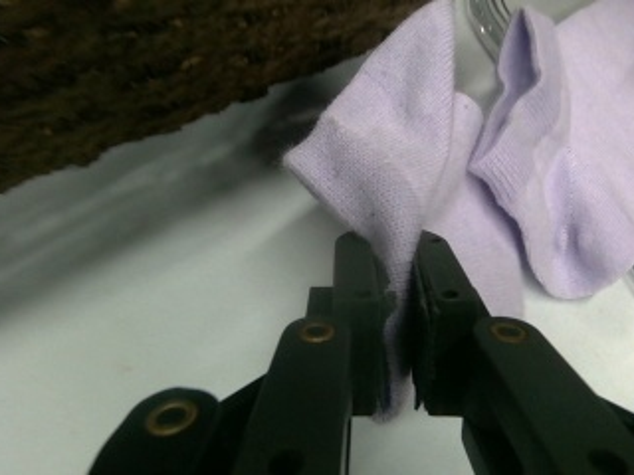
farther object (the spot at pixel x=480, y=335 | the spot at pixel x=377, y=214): the spot at pixel x=377, y=214
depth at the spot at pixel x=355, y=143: 9.4 cm
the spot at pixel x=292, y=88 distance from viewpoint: 14.5 cm
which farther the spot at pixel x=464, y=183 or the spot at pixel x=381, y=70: the spot at pixel x=464, y=183
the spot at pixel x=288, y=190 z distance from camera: 13.6 cm
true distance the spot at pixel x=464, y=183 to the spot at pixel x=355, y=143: 4.9 cm
